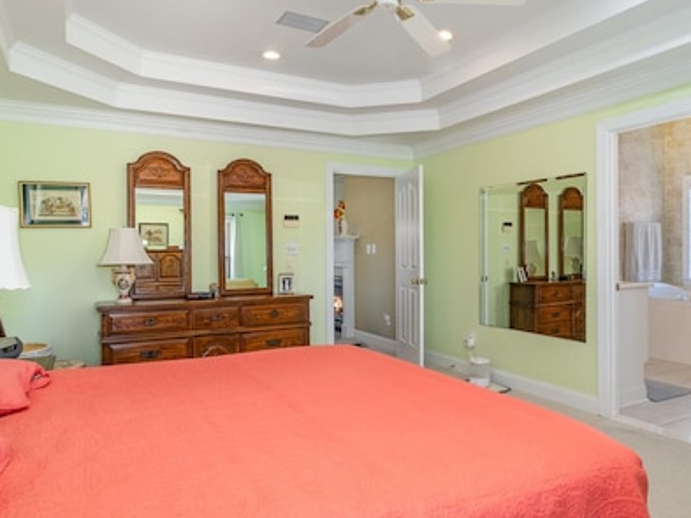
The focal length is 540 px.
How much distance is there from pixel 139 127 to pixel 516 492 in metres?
4.46

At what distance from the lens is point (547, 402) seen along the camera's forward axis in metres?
4.29

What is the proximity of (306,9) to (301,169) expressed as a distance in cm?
219

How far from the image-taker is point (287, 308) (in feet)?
16.1

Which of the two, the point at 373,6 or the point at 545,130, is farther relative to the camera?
the point at 545,130

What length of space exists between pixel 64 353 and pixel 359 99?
10.7 feet

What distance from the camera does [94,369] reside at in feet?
9.05

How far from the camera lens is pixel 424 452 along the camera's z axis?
4.75 ft

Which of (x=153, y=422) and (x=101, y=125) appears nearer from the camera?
(x=153, y=422)

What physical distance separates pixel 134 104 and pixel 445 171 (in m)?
2.93

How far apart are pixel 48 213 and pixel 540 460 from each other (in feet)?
14.2

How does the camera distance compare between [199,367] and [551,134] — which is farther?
[551,134]

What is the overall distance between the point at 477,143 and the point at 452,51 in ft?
4.20

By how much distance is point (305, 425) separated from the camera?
5.66 feet

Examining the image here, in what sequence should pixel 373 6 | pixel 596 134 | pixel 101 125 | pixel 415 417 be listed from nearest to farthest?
1. pixel 415 417
2. pixel 373 6
3. pixel 596 134
4. pixel 101 125

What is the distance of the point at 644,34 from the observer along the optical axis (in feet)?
10.2

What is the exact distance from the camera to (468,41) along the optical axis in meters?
3.77

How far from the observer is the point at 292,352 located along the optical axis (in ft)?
9.91

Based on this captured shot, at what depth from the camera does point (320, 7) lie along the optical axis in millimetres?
3319

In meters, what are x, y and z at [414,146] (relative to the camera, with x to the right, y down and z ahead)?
(0.78, -1.25, 5.93)

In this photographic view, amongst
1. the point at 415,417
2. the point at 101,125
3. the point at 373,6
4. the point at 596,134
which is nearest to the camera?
the point at 415,417

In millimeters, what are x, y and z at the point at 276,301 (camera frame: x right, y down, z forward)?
(-588, 376, 4859)

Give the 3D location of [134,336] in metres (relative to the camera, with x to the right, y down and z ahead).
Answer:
(-1.60, 0.60, 4.33)
